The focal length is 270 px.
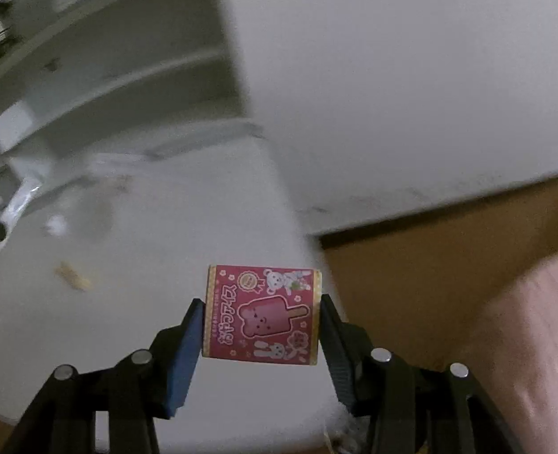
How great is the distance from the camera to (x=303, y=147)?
24.77 inches

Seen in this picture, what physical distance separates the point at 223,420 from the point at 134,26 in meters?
0.602

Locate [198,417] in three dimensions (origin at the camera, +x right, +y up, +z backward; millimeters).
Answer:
(-51, -124, -142)

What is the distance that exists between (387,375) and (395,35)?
1.895 ft

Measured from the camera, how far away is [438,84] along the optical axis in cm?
53.4

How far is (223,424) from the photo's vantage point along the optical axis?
0.138m

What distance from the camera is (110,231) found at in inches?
10.50

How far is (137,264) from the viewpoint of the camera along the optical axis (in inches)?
9.11

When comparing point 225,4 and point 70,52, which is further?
point 70,52

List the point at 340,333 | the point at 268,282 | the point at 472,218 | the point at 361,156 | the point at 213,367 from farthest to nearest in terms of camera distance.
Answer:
1. the point at 472,218
2. the point at 361,156
3. the point at 213,367
4. the point at 268,282
5. the point at 340,333

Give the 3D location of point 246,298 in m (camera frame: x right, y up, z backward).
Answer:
(-0.013, -0.029, -0.107)

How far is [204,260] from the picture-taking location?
8.97 inches

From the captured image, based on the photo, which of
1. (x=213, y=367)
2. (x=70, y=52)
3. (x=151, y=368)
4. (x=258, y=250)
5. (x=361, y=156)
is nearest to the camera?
(x=151, y=368)

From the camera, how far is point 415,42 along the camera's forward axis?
1.401 feet

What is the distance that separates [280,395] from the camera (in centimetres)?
15.0

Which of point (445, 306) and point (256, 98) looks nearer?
point (256, 98)

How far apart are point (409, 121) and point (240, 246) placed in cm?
60.7

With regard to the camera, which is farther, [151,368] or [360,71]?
[360,71]

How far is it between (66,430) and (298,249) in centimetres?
20.3

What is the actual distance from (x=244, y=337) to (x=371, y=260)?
0.899 metres

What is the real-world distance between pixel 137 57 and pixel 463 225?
1254 mm

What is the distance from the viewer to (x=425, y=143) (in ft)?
2.273

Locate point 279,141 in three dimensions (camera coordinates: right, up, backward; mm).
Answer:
(1, 194, -604)
